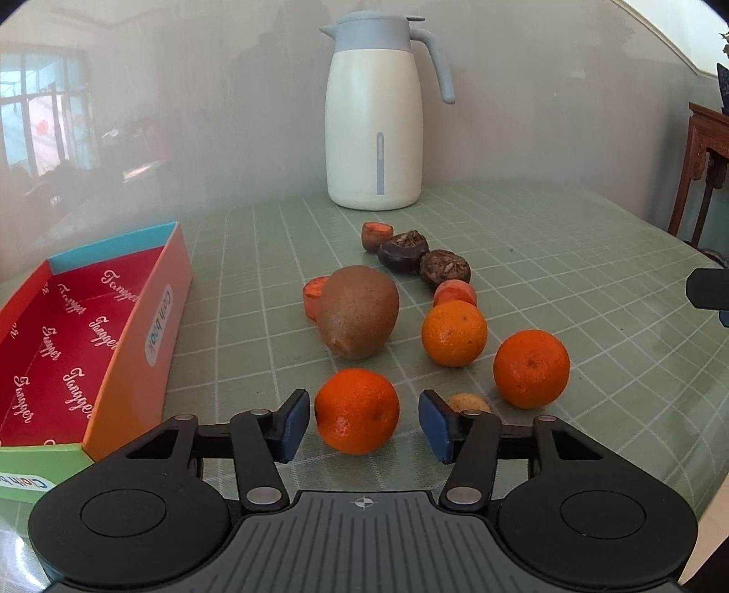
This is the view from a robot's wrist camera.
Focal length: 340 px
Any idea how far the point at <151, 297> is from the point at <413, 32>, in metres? 0.408 m
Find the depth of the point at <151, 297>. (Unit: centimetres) 17.9 cm
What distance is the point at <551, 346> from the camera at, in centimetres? 15.5 cm
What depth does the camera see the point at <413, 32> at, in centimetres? 30.8 cm
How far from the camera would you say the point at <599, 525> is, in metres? 0.043 m
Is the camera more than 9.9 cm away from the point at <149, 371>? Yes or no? yes
